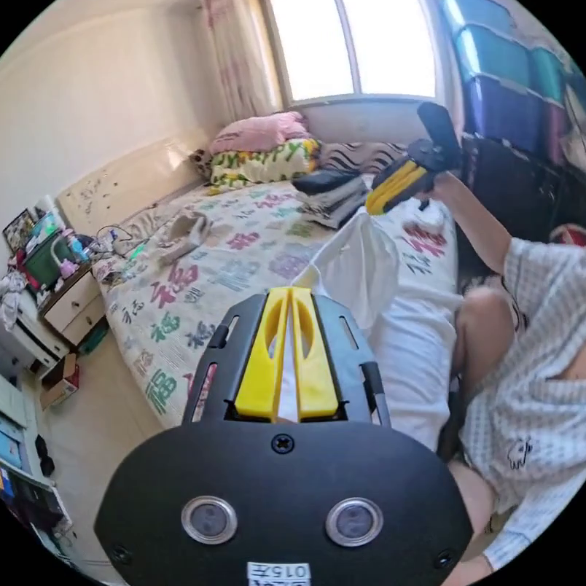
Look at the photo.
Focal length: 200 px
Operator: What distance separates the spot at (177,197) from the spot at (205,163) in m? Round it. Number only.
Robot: 0.46
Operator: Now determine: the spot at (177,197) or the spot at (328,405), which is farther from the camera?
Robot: spot at (177,197)
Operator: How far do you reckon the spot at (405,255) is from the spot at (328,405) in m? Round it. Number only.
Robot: 0.65
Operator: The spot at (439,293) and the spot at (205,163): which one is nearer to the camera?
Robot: spot at (439,293)
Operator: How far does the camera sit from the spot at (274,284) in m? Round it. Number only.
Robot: 0.58
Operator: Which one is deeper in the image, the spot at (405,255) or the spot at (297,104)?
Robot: spot at (297,104)
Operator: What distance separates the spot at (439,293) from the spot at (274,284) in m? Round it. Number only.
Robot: 0.46
